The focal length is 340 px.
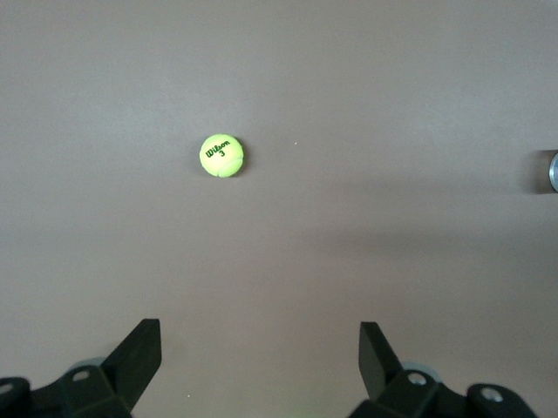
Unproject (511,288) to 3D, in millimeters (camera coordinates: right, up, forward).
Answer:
(423, -140, 616)

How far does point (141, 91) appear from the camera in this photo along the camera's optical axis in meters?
0.56

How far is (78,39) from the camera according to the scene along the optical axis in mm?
541

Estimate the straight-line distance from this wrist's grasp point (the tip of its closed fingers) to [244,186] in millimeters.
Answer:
436

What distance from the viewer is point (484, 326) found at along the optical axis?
0.63 m

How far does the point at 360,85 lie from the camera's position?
553 mm

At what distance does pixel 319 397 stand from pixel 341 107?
1.793 feet

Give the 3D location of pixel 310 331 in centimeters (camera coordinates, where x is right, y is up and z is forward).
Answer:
(5.4, -22.2, 63.2)

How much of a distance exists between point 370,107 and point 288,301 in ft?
1.22

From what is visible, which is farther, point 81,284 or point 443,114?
point 81,284

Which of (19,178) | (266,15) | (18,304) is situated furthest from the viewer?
(18,304)

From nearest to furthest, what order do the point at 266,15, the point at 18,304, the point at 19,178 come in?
the point at 266,15 → the point at 19,178 → the point at 18,304

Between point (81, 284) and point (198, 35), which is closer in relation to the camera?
point (198, 35)

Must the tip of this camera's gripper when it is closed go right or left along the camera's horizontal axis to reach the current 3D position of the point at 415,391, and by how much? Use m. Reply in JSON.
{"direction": "right", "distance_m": 0.050}

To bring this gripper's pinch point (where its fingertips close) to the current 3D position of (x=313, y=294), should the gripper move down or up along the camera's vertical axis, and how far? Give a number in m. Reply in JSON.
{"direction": "down", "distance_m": 0.088}

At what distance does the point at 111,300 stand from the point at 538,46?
2.799ft

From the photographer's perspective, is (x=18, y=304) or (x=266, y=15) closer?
(x=266, y=15)

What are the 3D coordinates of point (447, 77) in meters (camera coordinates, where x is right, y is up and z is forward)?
(0.273, 0.222, 0.551)

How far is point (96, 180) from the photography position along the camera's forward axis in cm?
58.2

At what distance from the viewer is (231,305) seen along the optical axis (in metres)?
0.62

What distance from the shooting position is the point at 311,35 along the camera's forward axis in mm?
539

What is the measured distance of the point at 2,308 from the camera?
0.62 metres

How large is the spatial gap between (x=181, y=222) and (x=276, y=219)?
0.550 feet

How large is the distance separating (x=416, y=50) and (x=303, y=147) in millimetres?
239

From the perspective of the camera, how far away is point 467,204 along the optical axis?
0.59 metres

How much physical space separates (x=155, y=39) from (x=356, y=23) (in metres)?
0.32

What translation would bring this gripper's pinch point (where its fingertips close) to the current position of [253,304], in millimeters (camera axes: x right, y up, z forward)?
(-42, -107, 459)
